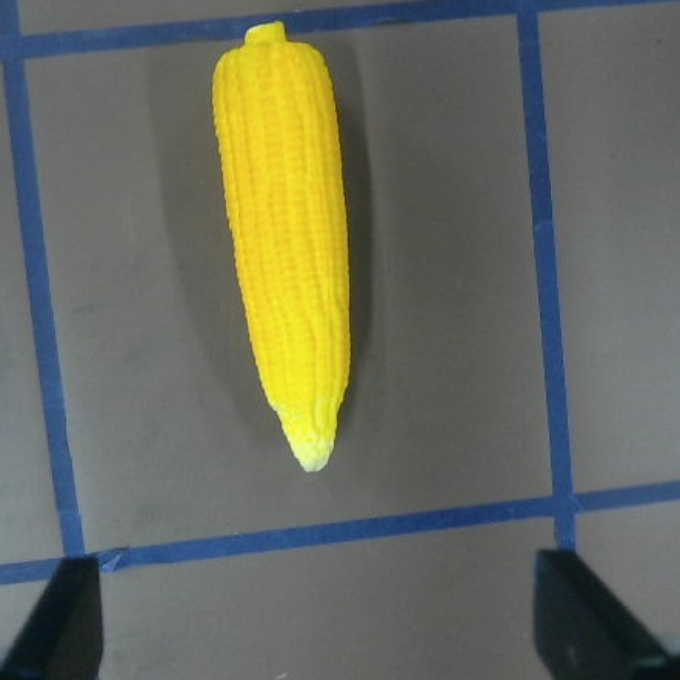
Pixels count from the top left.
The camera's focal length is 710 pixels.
**Question:** So if I just push forward from here, do I pass within 5 centimeters of the corn?
A: No
B: Yes
**Answer:** A: No

**Question:** find the forward offset of the corn from the fingertips along the gripper's pointing direction
A: 23.8 centimeters
B: 13.9 centimeters
**Answer:** B: 13.9 centimeters

